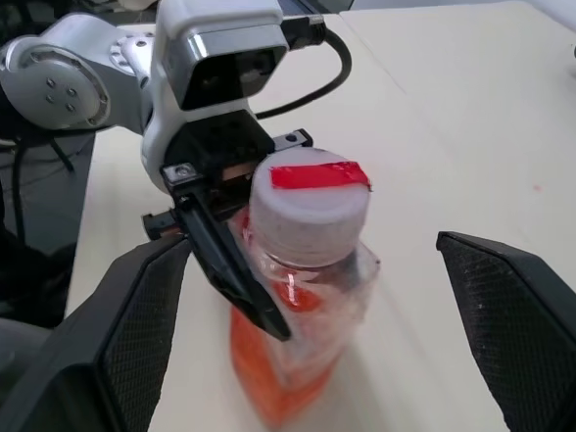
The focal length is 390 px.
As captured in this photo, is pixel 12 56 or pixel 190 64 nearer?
pixel 190 64

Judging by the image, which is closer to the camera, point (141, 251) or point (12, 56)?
point (141, 251)

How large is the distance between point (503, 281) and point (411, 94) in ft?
1.536

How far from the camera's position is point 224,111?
181 mm

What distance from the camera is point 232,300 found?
0.148 m

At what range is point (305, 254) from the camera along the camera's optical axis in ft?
0.391

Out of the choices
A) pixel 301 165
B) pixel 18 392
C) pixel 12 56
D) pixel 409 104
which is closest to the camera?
pixel 18 392

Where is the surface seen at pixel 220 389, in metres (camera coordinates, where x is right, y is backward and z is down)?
(-0.042, -0.240, 0.108)

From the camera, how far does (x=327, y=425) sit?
233 millimetres

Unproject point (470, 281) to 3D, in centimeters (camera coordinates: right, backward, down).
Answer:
(4.2, -9.0, 1.5)

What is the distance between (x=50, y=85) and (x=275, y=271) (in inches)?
7.64

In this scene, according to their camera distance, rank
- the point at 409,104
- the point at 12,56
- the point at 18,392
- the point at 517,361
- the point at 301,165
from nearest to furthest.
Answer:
the point at 18,392 < the point at 517,361 < the point at 301,165 < the point at 12,56 < the point at 409,104

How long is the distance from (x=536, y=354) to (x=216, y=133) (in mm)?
145

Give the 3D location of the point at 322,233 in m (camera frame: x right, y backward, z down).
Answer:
(0.010, -0.114, 0.005)

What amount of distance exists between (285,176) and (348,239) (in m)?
0.027

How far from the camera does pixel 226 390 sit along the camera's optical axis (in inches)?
9.43

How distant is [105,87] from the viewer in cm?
22.7

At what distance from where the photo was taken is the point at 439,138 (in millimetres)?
439

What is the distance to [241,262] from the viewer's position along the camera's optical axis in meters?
0.142

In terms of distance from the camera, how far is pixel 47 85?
0.224 metres

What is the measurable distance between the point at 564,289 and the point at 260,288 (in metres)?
0.090

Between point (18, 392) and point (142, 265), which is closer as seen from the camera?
point (18, 392)

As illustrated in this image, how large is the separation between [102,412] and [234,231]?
3.88 inches
